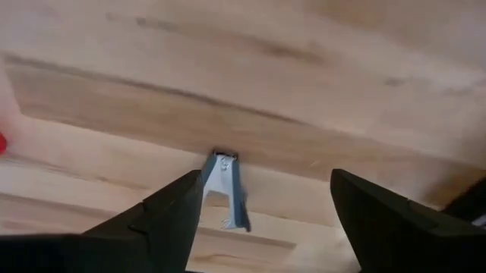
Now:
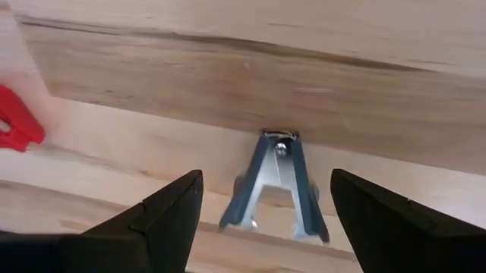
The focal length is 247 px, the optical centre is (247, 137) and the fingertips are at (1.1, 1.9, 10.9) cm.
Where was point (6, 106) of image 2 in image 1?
out of view
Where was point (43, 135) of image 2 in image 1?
[6, 145]
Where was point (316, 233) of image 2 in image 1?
[243, 225]
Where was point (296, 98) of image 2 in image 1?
[236, 134]
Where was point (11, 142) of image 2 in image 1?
out of view
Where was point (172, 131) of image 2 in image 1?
[133, 148]
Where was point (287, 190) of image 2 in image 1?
[226, 195]
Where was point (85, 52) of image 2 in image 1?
[63, 86]
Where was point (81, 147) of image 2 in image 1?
[45, 157]
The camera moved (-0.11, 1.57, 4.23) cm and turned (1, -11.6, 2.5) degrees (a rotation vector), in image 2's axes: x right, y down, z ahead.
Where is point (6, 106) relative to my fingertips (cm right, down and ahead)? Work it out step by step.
Same point in image 1: out of view, so can't triangulate
Estimated depth ~ 12.0 cm
Right of the camera ~ -11.9 cm
Down from the camera ~ -1.5 cm
Offset = (right, down, depth) - fingertips = (-11.9, -1.5, 12.0) - (1.1, 1.9, 10.9) = (-13.0, -3.4, 1.1) cm
Would the fingertips close on that exact spot? no
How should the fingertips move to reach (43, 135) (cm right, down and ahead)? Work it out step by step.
Same point in image 1: (6, 145)
Lens distortion: small
Without the rotation = (6, 145) rotated by (-1, 11.6, -2.5) degrees = (89, 156)
Shift in x = 89 - 43 = 46 px
Pixels from centre = 89 - 247 = -158 px
Depth = (focal length * move right - pixels from centre * move ahead) / shift = (247 * (-0.11) - (-158) * 4.23) / 46 = (-27.17 - (-668.34)) / 46 = 641.17 / 46 = 13.9 cm
Right of the camera ~ -11.7 cm
Down from the camera ~ -0.1 cm
Offset = (right, down, depth) - fingertips = (-11.7, -0.1, 13.9) - (1.1, 1.9, 10.9) = (-12.8, -2.0, 3.0) cm
Would the fingertips close on that exact spot? no
